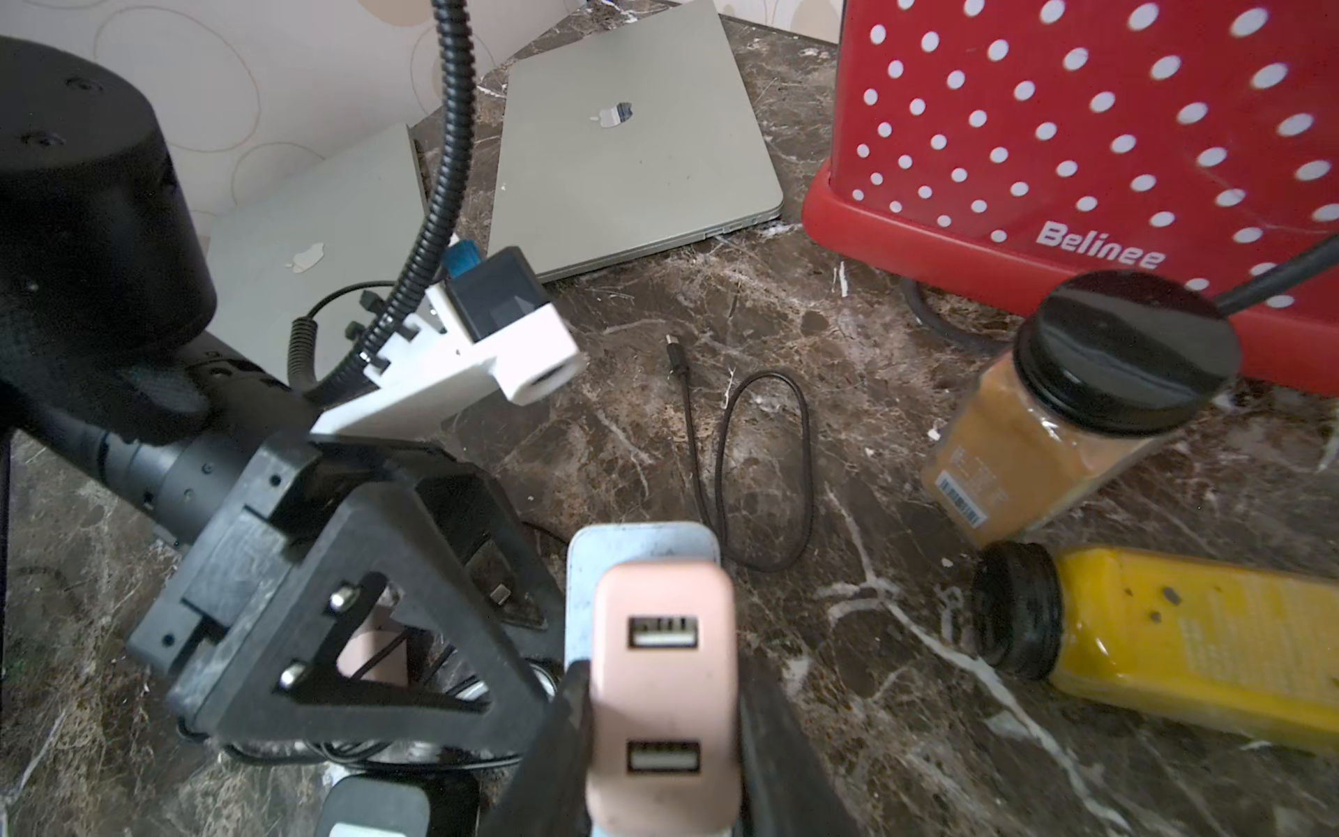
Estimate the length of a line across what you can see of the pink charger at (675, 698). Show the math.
True size: about 2.5 cm
Endpoints: (590, 700), (737, 698)
Size in pixels = sqrt((737 - 590)^2 + (700 - 698)^2) = 147 px
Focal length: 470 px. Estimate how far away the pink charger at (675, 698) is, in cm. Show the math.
Depth = focal length * true size / size in pixels = 470 * 2.5 / 147 = 8.0 cm
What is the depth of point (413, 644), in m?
0.233
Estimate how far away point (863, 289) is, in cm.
27.4
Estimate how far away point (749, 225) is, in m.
0.310
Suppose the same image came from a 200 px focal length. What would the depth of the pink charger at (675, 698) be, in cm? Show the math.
Depth = focal length * true size / size in pixels = 200 * 2.5 / 147 = 3.4 cm
